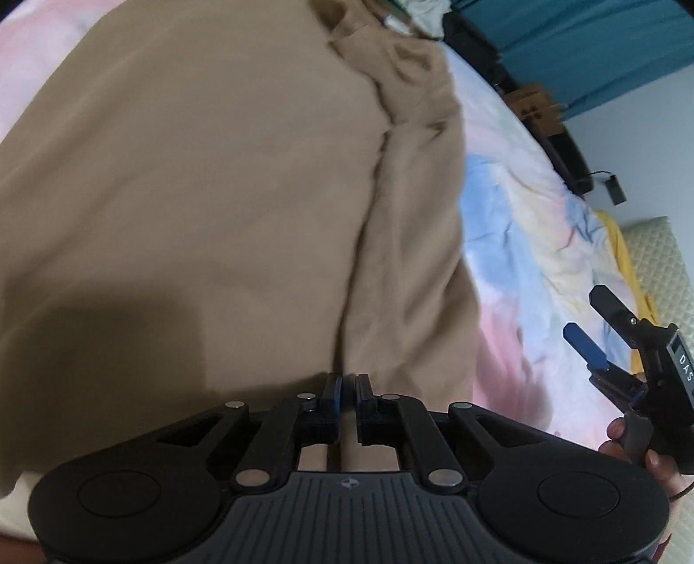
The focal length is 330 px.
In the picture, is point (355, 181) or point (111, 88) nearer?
point (111, 88)

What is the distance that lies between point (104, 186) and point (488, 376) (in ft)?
1.02

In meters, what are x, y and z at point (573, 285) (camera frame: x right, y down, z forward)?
(0.509, 0.001, 0.611)

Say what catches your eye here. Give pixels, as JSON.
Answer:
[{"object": "pastel tie-dye duvet", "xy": [537, 243]}]

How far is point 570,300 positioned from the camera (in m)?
0.57

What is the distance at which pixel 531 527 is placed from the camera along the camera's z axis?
4.1 cm

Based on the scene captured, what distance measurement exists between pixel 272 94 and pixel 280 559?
24.0 cm

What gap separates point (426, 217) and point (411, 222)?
0.02m

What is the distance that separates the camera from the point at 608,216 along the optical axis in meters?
1.15

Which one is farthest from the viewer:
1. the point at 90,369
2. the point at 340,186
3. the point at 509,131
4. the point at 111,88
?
the point at 509,131

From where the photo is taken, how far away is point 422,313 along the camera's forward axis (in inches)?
8.05

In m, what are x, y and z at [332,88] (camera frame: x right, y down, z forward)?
(-0.013, -0.161, 0.239)

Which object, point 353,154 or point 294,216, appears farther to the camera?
point 353,154

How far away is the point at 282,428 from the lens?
0.08 metres

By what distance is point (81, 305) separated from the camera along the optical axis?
0.10 m

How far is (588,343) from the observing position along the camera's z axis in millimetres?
243

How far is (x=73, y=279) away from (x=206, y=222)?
7.0 cm

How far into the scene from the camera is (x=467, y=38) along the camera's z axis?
3.221 ft
